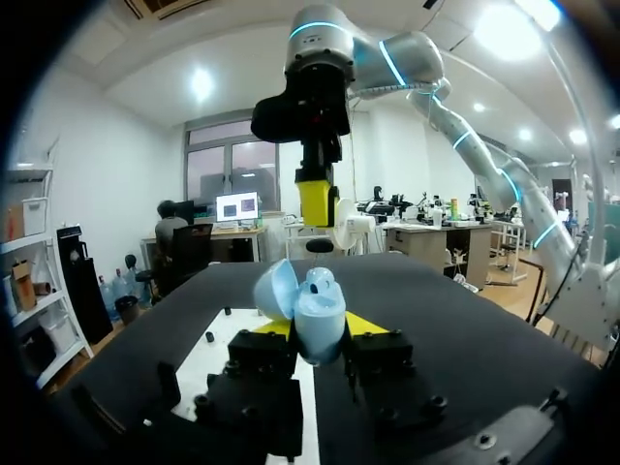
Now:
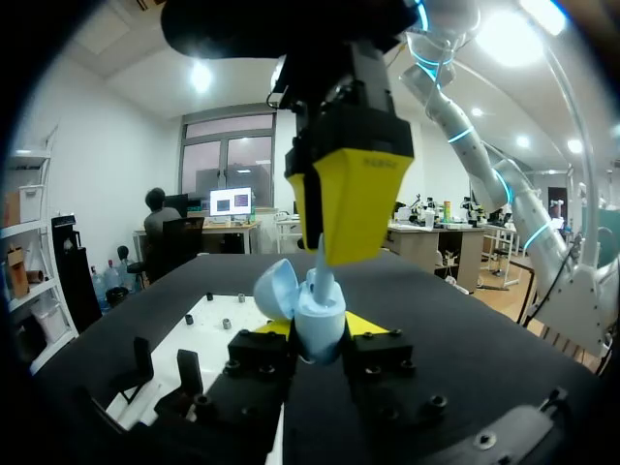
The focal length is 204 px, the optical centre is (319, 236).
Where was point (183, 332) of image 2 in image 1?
[205, 351]
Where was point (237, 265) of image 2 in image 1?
[250, 275]
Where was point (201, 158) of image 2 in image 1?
[205, 164]
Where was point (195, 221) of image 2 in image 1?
[202, 227]
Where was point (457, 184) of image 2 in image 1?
[463, 180]
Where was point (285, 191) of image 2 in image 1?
[291, 194]
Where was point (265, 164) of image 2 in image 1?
[270, 167]
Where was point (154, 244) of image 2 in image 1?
[163, 252]
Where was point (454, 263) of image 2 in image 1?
[463, 261]
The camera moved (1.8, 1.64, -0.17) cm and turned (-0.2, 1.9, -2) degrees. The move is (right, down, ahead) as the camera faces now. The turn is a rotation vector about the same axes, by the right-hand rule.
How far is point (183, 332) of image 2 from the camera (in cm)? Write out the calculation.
Match in image 1: (205, 351)
Lens distortion: too large to triangulate
Depth by eye ≈ 20.0 cm
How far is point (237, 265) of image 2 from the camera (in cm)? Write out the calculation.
Match in image 1: (250, 275)
Lens distortion: small
Corrected for the turn = (250, 275) rotated by (0.2, -1.9, 2) degrees = (241, 272)
Disparity in y = 272 − 265 = 7 px, too small to triangulate
Depth by eye ≈ 53.8 cm
